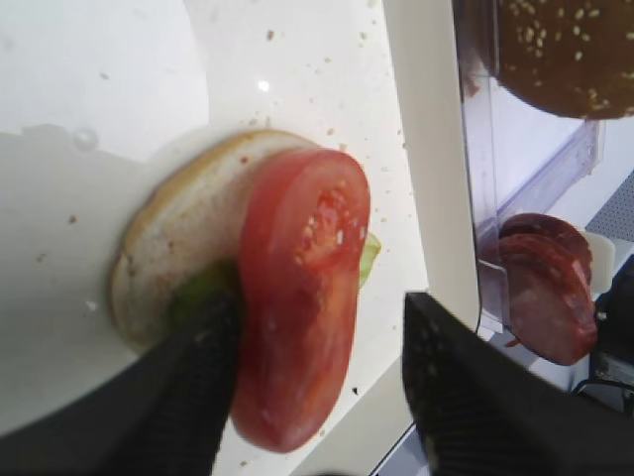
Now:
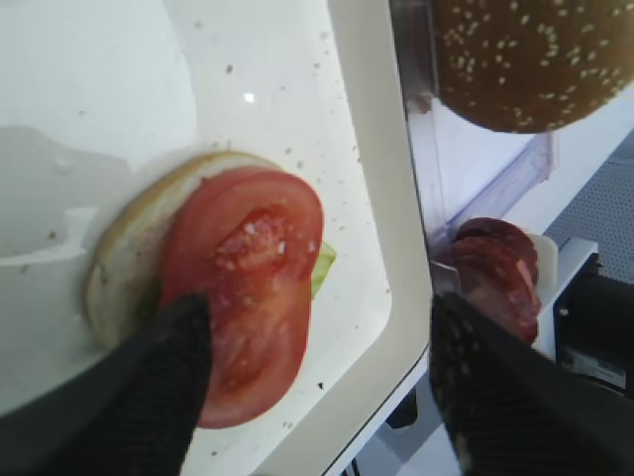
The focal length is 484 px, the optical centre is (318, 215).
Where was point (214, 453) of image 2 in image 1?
[243, 463]
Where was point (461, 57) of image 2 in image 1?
[530, 28]
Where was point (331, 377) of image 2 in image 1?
[365, 382]
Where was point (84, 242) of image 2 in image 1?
[110, 228]
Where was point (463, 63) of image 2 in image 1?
[532, 36]
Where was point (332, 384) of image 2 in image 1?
[366, 389]
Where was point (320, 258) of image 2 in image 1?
[366, 249]
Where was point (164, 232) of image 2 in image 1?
[200, 219]
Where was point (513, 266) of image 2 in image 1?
[569, 267]
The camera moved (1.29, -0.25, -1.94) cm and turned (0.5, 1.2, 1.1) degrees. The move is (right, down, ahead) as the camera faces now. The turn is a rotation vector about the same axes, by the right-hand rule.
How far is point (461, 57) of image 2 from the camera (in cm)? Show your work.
Match in image 1: (530, 28)
Lens distortion: small
Without the rotation = (530, 28) rotated by (-0.5, -1.2, -1.1) degrees = (514, 31)
Parallax in x = 514 - 461 = 53 px
Pixels from centre = 514 - 318 = 196 px
Depth = (focal length × move right - pixels from centre × move ahead) / parallax = (484 × 1.29 - 196 × (-1.94)) / 53 = (624.36 - (-380.24)) / 53 = 1004.6 / 53 = 19.0 cm
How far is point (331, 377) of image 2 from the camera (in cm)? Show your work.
Match in image 1: (365, 382)
Lens distortion: small
Without the rotation = (365, 382) rotated by (-0.5, -1.2, -1.1) degrees = (358, 386)
Parallax in x = 358 - 331 = 27 px
Pixels from centre = 358 - 318 = 40 px
Depth = (focal length × move right - pixels from centre × move ahead) / parallax = (484 × 1.29 - 40 × (-1.94)) / 27 = (624.36 - (-77.6)) / 27 = 701.96 / 27 = 26.0 cm
